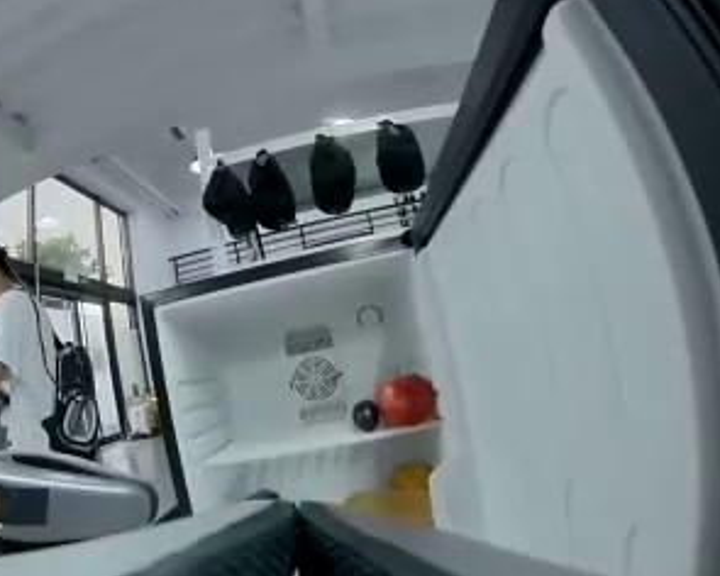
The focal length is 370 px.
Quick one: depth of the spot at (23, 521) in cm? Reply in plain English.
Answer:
About 10.5 centimetres from the camera.
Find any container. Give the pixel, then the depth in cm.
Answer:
(406, 491), 55.7 centimetres
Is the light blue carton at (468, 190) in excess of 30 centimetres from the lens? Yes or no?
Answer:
I can't find the light blue carton in this picture.
